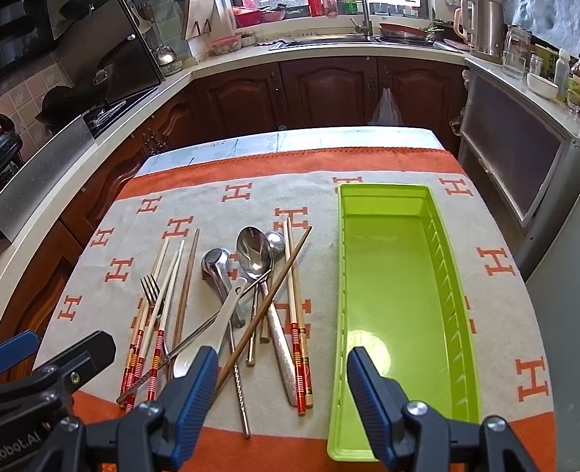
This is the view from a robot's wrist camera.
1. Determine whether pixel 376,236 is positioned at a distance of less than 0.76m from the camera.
yes
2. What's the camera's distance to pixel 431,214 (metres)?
Its depth is about 0.314m.
